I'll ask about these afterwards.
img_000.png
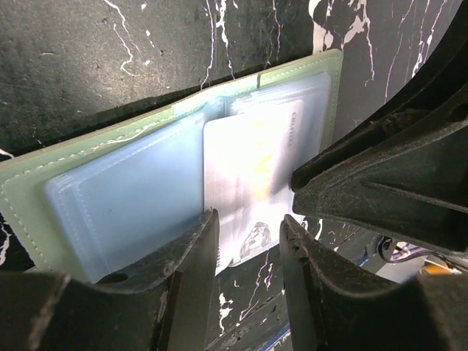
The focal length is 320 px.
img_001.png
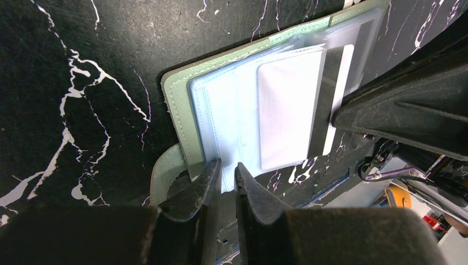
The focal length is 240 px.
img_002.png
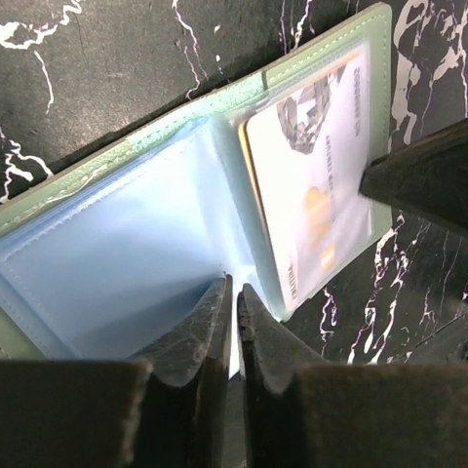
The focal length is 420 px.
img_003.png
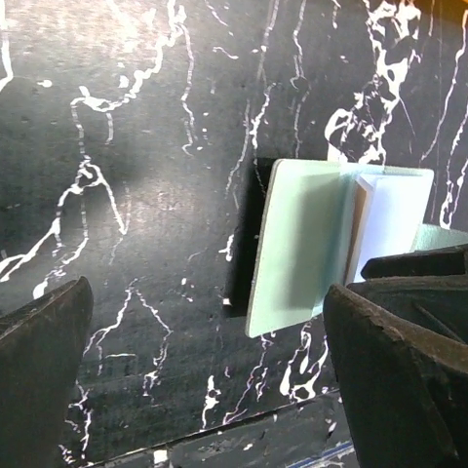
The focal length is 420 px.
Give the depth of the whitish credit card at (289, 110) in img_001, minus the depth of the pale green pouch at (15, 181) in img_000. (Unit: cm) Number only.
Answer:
5.6
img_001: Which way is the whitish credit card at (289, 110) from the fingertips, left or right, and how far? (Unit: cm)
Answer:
right: 3.9
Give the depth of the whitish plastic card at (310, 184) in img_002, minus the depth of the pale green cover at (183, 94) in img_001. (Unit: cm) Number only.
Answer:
4.6
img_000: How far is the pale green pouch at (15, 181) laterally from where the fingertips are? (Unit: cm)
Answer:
left: 6.6
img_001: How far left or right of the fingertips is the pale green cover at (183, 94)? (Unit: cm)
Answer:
left: 1.9
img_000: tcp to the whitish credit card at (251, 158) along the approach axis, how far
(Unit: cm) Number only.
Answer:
2.5
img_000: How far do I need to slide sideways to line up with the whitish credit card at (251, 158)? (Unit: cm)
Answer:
right: 0.2
